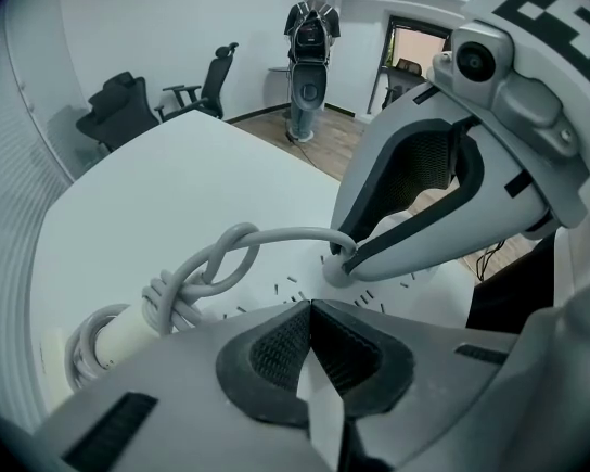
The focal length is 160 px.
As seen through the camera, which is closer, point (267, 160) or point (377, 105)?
point (267, 160)

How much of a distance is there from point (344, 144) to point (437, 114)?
203.3 centimetres

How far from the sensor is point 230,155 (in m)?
0.27

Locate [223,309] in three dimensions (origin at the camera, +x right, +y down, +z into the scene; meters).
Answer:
(-0.069, 0.072, 0.149)

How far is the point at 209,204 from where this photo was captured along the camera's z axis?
0.21 metres

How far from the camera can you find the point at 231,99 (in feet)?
5.60

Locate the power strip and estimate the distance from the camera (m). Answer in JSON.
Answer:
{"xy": [287, 292], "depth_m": 0.160}

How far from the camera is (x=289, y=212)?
207 mm

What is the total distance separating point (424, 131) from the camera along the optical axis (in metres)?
0.07

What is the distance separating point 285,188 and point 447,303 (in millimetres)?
262

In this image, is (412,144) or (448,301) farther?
(448,301)

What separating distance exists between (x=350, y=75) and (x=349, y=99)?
39.4 cm

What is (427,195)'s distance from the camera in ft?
4.32

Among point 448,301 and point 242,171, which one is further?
point 242,171

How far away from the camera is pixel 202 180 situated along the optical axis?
0.766 ft

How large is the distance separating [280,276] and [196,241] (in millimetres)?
107

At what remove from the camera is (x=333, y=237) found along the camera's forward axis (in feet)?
0.27

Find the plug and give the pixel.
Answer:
(337,260)

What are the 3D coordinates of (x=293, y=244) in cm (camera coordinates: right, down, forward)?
(-0.2, 1.0, 18.5)
